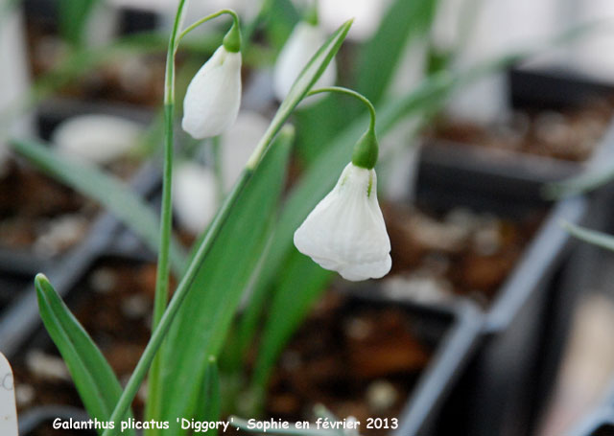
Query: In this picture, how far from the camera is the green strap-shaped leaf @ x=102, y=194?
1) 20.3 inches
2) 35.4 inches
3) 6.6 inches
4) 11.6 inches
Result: 4
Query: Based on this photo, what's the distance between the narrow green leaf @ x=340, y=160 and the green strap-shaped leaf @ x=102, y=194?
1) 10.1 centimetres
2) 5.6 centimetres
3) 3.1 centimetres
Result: 2
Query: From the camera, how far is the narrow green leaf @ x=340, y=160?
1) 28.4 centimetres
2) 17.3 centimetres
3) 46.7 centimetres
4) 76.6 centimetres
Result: 1
